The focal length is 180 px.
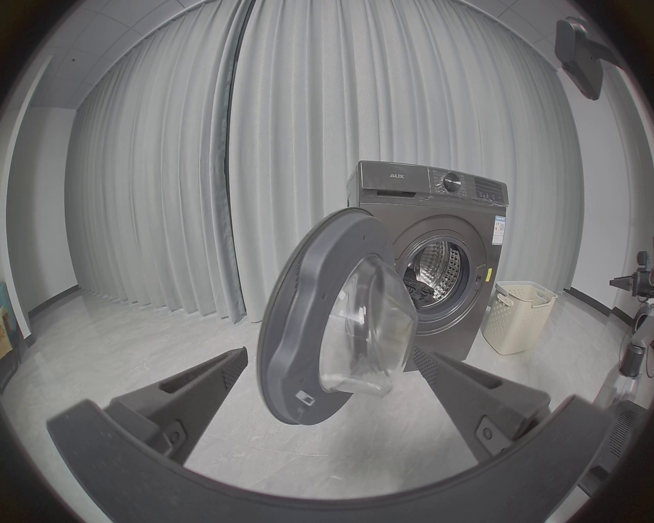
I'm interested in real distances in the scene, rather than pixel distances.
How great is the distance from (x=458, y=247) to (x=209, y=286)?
139.5cm

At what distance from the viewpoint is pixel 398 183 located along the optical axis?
46.1 cm

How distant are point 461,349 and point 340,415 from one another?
0.61m

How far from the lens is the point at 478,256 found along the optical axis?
52.9 centimetres

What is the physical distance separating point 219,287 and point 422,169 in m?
1.20

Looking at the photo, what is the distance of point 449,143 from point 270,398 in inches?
50.05

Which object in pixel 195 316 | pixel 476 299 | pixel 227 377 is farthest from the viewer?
pixel 195 316

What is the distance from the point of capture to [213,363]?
70 mm

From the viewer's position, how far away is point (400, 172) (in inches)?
18.03

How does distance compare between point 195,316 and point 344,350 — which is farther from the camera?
point 195,316

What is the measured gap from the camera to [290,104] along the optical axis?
751 millimetres

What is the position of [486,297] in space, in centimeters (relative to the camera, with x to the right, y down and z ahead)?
(66.2, 15.3, 56.7)

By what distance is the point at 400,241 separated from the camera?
522mm

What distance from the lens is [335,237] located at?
22.7cm

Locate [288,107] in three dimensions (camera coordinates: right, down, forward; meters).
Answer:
(-0.204, -0.826, 0.756)

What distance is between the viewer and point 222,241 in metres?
0.93

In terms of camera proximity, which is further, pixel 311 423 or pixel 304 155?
pixel 304 155
